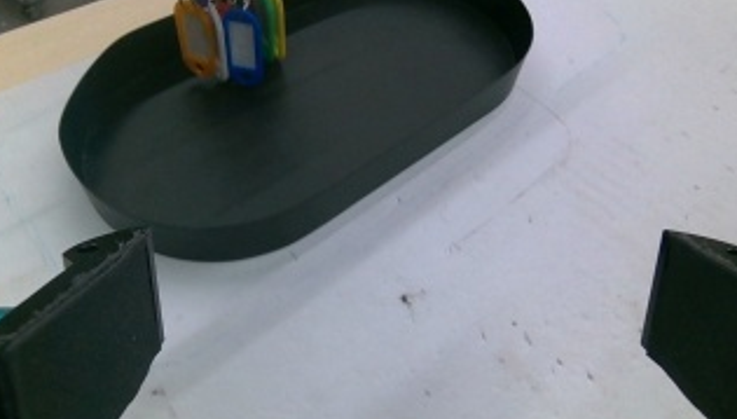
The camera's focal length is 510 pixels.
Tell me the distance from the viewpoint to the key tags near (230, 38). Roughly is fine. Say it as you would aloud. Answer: Twenty-eight centimetres
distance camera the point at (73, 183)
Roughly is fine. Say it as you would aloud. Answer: Twenty-five centimetres
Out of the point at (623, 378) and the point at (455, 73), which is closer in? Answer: The point at (623, 378)
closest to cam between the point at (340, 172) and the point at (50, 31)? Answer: The point at (340, 172)
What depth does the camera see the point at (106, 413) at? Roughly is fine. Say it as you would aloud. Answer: Seven centimetres
